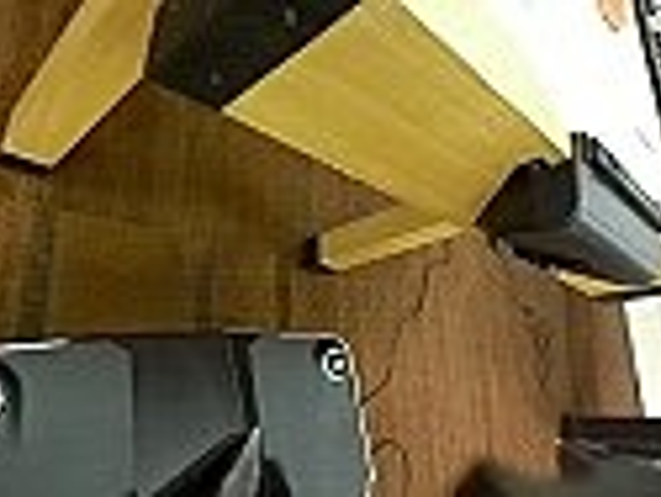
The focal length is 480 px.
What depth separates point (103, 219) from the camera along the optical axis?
903 mm

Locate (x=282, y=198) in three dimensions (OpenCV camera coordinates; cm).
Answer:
(-12.2, -12.9, 122.7)

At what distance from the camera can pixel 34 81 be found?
2.265 ft

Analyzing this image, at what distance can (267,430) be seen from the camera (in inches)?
28.61

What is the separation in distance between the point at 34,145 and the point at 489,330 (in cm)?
156.7

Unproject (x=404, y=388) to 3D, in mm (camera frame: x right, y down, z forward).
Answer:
(217, 412, 1410)

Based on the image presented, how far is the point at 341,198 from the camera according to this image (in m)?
1.377

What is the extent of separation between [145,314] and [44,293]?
0.580 feet

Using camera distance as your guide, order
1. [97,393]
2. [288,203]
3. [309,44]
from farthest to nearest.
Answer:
[288,203] > [97,393] > [309,44]

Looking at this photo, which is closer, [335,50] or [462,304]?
[335,50]

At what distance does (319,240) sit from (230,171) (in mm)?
281

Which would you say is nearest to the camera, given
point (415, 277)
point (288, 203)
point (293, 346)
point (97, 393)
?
point (97, 393)

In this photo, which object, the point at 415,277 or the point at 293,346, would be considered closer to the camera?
the point at 293,346

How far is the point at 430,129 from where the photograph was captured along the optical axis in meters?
0.343

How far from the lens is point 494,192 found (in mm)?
415

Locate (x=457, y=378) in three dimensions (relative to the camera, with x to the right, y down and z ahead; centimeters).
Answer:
(42.2, 43.2, 159.8)

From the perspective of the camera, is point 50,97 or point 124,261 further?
point 124,261

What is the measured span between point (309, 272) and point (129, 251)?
46.1 centimetres

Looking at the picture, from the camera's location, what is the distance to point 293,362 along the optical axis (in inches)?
31.22

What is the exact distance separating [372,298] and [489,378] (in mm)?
648

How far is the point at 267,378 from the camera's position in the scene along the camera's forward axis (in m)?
0.750

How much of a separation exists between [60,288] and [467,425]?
1292mm

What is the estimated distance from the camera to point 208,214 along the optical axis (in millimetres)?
1067
